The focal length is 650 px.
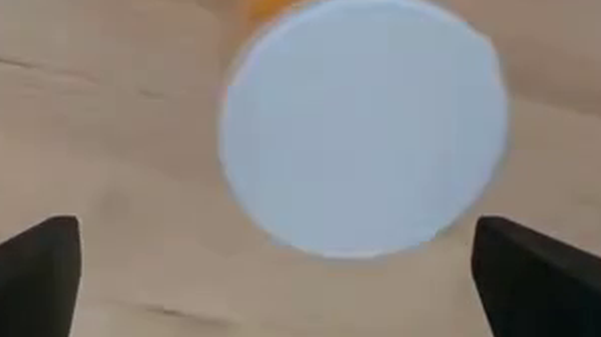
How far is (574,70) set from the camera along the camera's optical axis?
0.176 metres

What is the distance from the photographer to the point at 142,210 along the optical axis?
179mm

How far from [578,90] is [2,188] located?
156 millimetres

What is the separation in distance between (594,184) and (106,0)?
0.470ft

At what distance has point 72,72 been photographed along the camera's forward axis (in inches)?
6.19

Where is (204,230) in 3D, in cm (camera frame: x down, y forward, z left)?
(1.8, 18.5, 2.8)

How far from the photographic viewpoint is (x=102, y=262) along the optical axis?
186mm

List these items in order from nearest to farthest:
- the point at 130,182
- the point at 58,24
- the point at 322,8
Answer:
the point at 322,8, the point at 58,24, the point at 130,182

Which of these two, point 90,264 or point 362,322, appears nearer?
point 90,264

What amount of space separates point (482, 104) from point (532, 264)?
0.078ft

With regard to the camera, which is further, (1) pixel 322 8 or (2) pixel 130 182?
(2) pixel 130 182

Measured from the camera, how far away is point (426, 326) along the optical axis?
21.3cm

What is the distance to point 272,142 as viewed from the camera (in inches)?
3.95

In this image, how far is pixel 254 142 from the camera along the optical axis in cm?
10.0

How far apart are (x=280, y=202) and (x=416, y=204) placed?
0.022 m

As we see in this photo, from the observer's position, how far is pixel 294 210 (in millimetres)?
105

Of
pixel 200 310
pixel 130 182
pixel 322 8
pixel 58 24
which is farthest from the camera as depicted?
pixel 200 310

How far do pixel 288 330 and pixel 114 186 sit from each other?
72 mm

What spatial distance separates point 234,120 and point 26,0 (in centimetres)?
8.2

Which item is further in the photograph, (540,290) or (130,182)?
(130,182)

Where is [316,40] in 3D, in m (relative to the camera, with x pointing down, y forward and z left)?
(-0.019, 0.094, -0.002)

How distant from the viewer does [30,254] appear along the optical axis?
85 millimetres

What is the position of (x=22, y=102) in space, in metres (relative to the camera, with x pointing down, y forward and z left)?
(-0.017, 0.159, 0.072)
